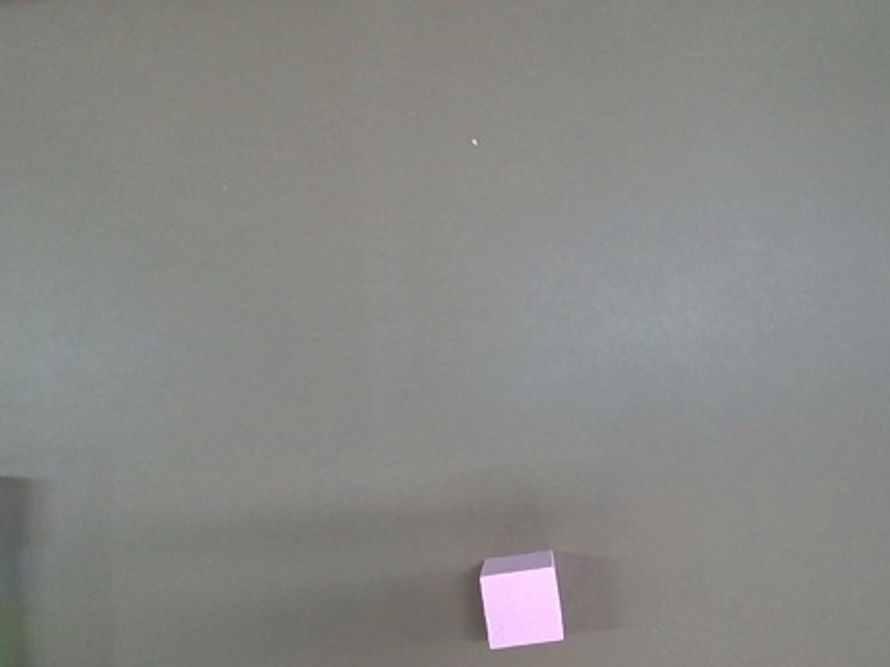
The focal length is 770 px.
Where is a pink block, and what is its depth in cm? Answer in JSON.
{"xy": [520, 584], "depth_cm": 61.7}
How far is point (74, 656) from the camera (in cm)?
68.3
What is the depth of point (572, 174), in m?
0.66
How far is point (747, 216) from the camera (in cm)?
65.7
